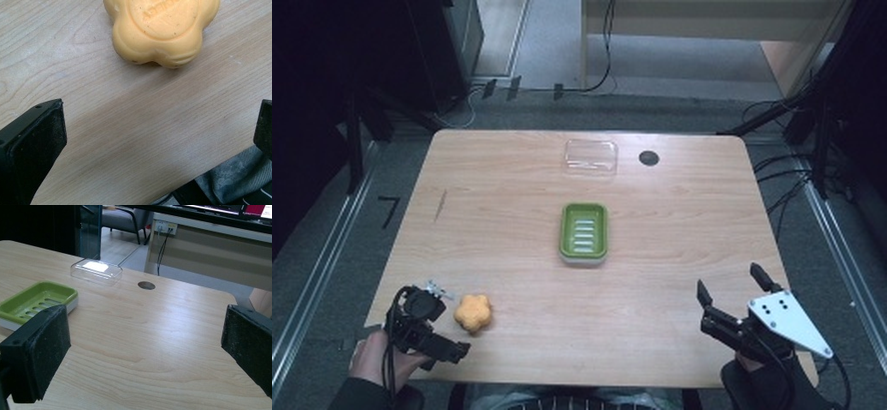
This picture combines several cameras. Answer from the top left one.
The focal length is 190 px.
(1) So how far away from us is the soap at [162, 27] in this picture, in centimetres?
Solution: 9.7
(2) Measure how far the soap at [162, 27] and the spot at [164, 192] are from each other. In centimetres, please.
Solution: 11.3
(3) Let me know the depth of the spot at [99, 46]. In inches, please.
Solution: 5.1
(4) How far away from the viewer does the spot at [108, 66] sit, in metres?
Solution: 0.132
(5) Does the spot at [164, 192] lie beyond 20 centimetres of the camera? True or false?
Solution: false
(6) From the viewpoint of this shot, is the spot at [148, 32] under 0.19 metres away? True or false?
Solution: true
